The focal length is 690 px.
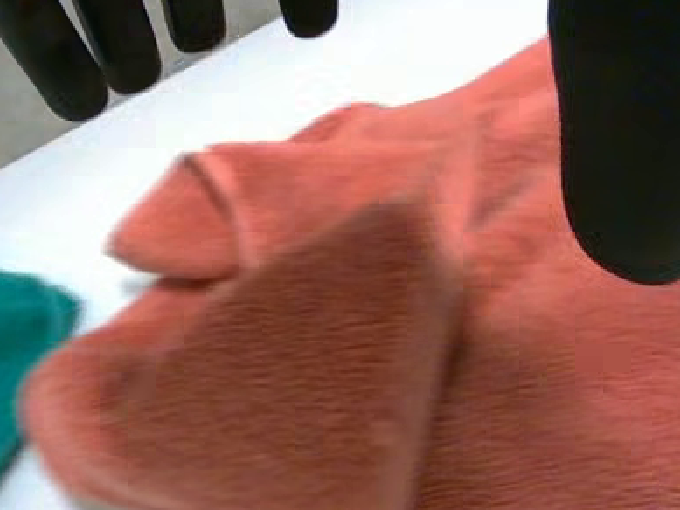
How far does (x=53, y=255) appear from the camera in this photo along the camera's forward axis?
17.51 inches

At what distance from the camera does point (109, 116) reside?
0.649 meters

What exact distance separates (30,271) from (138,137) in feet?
0.575

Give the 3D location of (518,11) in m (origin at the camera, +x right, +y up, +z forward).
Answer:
(0.125, 0.171, 0.478)

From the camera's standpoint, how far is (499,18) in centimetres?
48.2

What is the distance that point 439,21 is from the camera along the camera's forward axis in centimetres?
52.0

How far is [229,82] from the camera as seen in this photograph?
59.5cm

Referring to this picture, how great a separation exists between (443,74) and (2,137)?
1.435ft

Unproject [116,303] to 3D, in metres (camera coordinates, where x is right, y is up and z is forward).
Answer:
(-0.120, -0.026, 0.363)

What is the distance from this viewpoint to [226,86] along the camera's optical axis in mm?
589

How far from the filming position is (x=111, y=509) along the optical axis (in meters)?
0.243

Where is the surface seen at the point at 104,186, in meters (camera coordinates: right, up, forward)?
(-0.179, 0.052, 0.508)

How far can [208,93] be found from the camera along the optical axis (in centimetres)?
59.0

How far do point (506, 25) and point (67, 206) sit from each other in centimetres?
34.3

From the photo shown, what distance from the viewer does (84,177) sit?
0.542m
